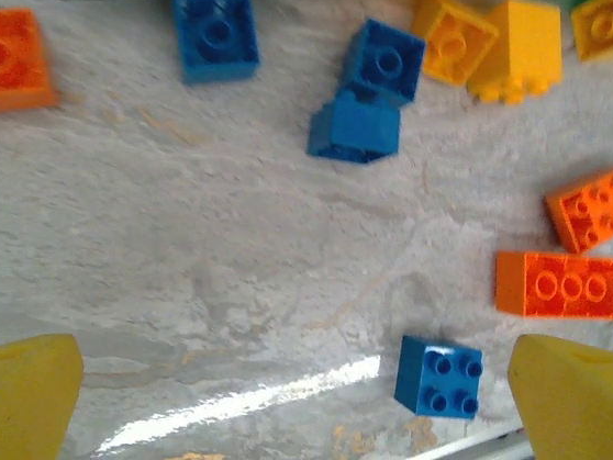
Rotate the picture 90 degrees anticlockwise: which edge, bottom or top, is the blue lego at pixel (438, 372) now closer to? Top
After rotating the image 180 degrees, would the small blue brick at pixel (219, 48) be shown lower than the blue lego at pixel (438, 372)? Yes
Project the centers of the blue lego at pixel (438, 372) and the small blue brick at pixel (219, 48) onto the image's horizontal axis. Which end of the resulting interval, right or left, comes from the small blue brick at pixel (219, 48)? Left
